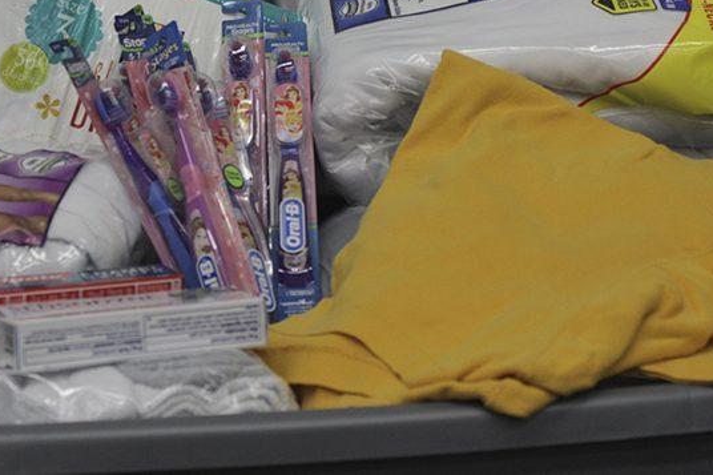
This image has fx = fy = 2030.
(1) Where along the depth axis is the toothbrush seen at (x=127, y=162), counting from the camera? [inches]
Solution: 45.0 inches
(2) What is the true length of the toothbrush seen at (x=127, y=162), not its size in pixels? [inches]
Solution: 6.2 inches
